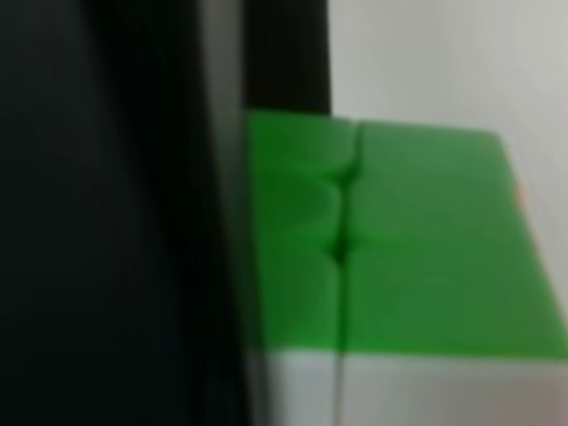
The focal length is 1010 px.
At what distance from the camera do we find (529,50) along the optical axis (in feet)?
1.55

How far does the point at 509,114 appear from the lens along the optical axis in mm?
460

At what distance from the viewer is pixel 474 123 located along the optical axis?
0.46 m

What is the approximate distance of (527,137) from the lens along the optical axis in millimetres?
454

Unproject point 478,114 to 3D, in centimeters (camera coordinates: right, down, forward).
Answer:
(8.8, -4.5, 46.0)

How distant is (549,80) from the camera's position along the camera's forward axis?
0.47m

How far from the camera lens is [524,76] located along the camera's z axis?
469mm

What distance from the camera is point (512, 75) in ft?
1.54

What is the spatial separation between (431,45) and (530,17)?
0.05 meters

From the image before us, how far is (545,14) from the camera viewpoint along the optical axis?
478mm

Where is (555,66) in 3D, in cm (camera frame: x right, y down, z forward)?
(12.6, -6.7, 47.1)
